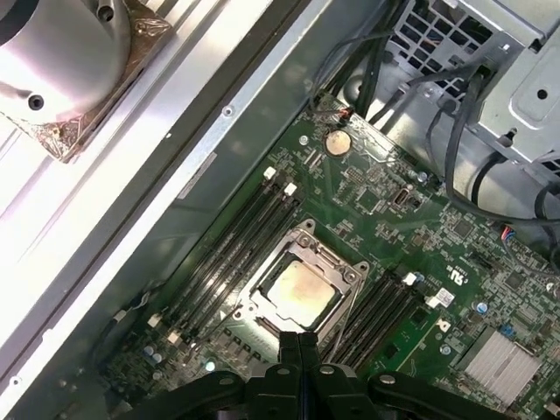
**Question:** Can you tell if pixel 275,129 is closer to the camera than pixel 143,266? Answer yes or no.
**Answer:** no

**Question:** Please tell me the depth of the cpu cover located at 302,262 as seen from the camera.
**Answer:** 27.8 cm or so.

**Question:** Distance of pixel 554,157 from the lens?
**Answer:** About 26.8 cm from the camera.

